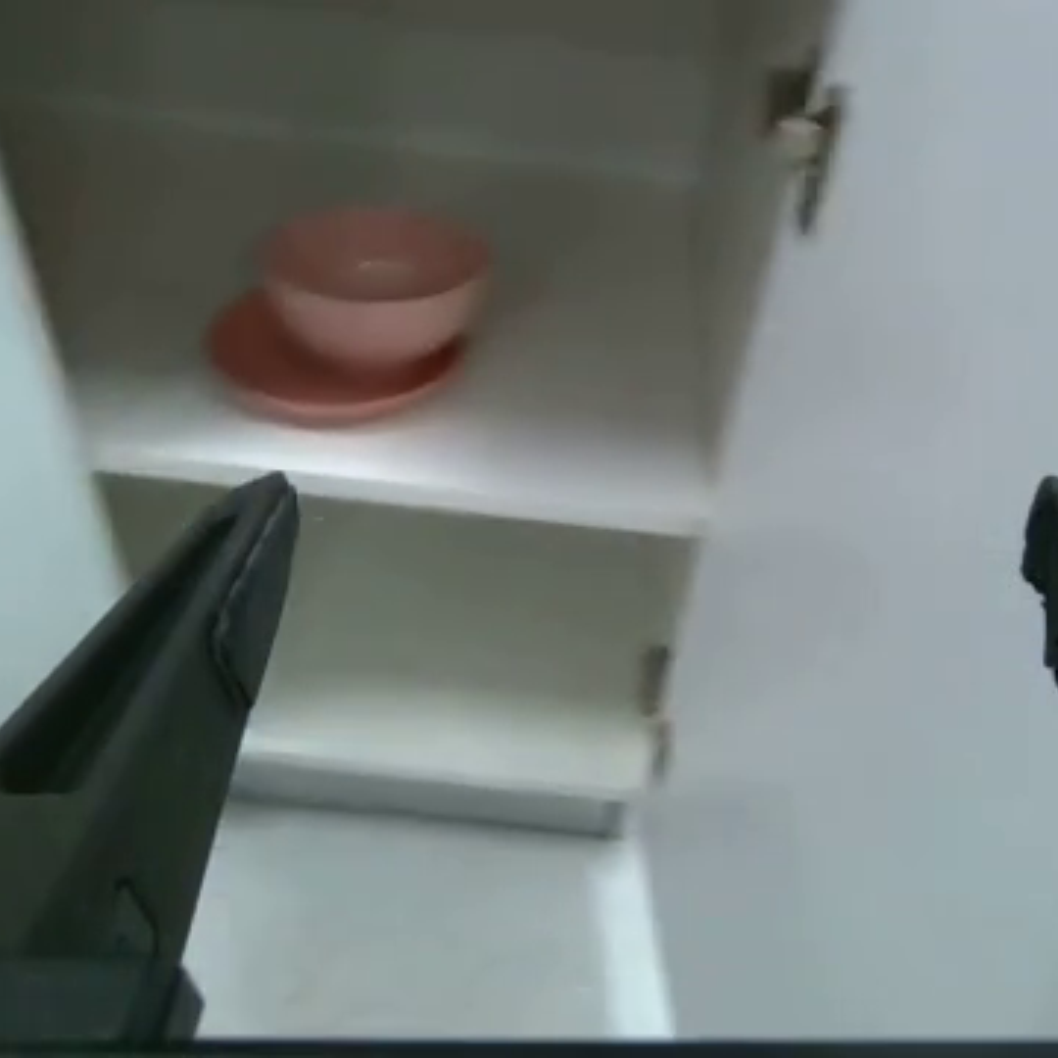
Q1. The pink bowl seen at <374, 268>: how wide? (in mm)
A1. 128mm

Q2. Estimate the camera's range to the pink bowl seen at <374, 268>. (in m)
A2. 0.639m

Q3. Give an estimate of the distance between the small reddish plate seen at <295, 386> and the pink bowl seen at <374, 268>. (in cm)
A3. 11.3cm

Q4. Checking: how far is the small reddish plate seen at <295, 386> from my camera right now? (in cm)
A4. 57.7cm

